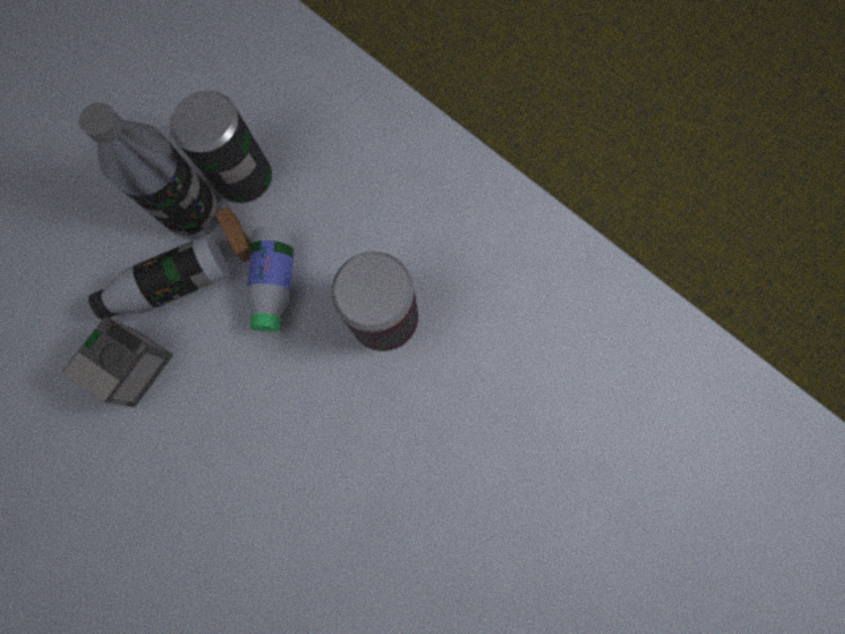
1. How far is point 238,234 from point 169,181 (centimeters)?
9.6 centimetres
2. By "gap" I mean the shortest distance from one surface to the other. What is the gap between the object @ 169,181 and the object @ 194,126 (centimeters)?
0.5 centimetres
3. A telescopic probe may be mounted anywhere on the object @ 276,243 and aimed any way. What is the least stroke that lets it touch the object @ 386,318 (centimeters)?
6.3 centimetres
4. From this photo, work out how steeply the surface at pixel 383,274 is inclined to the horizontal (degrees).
0 deg
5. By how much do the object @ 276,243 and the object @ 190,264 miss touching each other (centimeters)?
2.5 centimetres
